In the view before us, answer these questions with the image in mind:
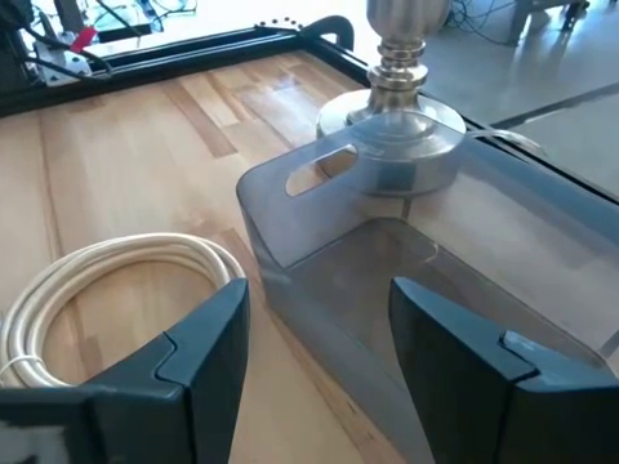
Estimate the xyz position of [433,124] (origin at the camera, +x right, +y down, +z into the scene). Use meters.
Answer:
(0.103, -0.089, 0.352)

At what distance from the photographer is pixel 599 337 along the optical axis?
25.0 centimetres

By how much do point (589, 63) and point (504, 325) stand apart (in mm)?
3200

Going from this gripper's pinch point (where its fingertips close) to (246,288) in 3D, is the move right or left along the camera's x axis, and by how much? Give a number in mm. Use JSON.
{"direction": "left", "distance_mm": 21}

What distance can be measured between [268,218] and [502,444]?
18.7 cm

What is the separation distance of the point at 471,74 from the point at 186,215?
2.69 metres

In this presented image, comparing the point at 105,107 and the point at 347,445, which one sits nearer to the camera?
the point at 347,445

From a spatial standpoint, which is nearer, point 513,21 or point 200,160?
point 200,160

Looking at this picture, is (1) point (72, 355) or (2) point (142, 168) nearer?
(1) point (72, 355)

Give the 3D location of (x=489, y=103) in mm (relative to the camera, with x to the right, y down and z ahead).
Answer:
(976, -699, 2318)

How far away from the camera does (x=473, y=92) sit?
7.949ft

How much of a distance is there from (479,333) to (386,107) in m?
0.29

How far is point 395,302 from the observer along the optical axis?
0.372 ft

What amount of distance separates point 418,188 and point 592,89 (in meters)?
2.73

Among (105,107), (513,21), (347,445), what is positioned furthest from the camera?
(513,21)

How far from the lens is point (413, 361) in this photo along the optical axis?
3.93 inches

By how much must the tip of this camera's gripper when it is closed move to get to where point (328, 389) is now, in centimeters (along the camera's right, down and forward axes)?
(0.5, 6.6, 11.5)

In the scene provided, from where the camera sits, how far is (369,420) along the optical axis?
213 mm

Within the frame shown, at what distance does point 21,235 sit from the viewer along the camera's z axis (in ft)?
1.01

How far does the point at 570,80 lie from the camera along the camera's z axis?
254.7cm

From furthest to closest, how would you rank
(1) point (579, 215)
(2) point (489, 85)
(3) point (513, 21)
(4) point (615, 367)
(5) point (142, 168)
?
1. (3) point (513, 21)
2. (2) point (489, 85)
3. (5) point (142, 168)
4. (1) point (579, 215)
5. (4) point (615, 367)

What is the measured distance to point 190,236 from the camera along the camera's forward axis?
0.942ft

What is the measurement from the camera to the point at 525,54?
2.84 meters

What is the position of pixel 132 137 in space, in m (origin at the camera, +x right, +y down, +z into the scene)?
(-0.180, -0.096, 0.415)

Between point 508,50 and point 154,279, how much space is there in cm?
322.9

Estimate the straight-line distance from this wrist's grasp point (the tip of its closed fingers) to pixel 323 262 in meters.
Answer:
0.18

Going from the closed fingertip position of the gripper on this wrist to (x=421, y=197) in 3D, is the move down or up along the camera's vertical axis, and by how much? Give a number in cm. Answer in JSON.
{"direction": "up", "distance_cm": 4.6}
